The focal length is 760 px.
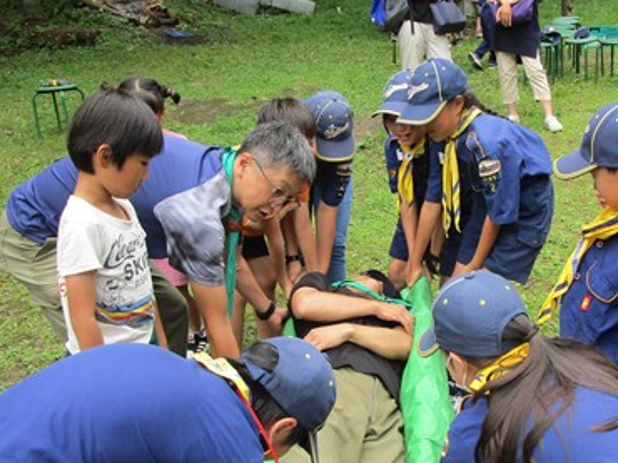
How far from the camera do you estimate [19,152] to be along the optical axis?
7.96 meters

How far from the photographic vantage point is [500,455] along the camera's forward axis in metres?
1.79

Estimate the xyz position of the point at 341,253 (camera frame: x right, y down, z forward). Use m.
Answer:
(0.20, 0.13, 4.63)

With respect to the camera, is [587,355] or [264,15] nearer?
[587,355]

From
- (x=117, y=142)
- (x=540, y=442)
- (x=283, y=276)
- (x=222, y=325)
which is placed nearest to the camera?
(x=540, y=442)

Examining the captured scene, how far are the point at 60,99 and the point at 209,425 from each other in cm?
861

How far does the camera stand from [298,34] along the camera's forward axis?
13755 mm

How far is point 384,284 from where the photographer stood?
14.0ft

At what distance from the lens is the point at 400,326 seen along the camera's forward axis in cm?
381

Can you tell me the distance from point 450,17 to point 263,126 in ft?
17.4

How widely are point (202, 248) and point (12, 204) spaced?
0.86 metres

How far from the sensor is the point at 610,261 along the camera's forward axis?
7.92 ft

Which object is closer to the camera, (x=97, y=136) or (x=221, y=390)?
(x=221, y=390)

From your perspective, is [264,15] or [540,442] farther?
[264,15]

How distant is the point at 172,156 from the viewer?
10.9 feet

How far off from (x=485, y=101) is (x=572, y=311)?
646 cm

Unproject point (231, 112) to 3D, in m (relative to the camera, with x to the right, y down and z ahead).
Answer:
(-0.85, -1.32, 8.83)

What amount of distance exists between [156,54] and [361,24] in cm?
418

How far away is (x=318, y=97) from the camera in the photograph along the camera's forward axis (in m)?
4.08

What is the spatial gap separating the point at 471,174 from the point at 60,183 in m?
1.83

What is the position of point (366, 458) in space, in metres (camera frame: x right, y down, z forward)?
(0.24, 0.94, 3.12)

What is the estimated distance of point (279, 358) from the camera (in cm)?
190

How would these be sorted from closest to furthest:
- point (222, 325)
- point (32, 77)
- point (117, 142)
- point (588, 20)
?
point (117, 142) < point (222, 325) < point (32, 77) < point (588, 20)
